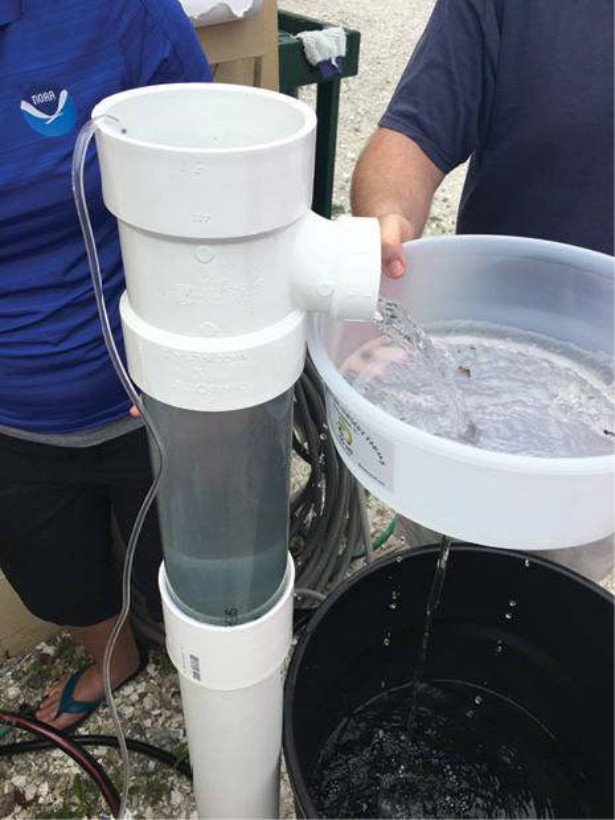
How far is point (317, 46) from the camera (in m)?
1.468
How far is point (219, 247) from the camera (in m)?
0.523
